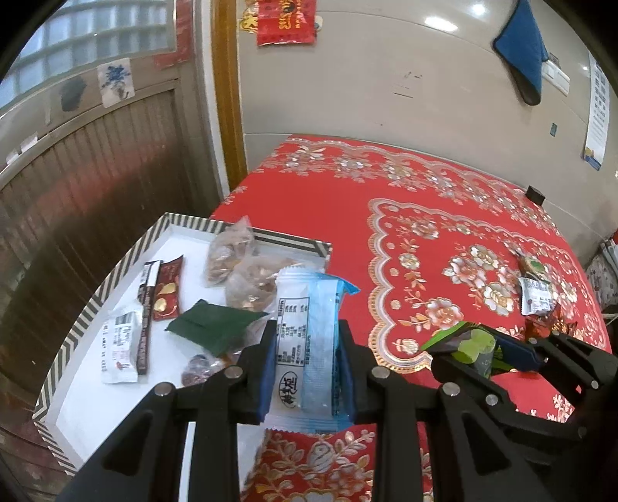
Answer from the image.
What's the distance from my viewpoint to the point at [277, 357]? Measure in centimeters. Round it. 10 centimeters
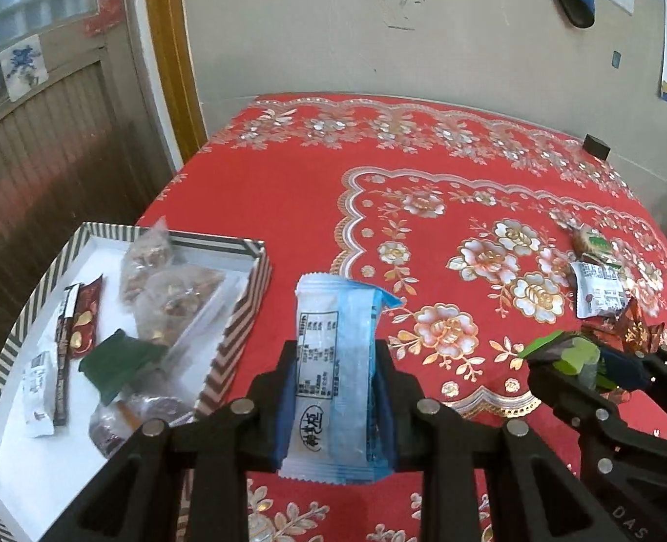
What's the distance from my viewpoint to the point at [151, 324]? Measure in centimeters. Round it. 17 centimeters
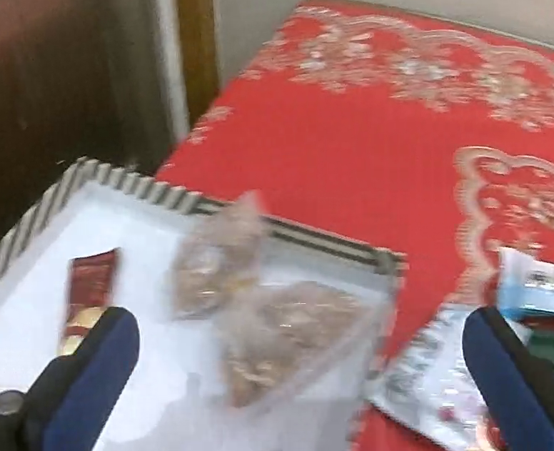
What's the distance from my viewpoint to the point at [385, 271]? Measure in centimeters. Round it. 24 centimeters
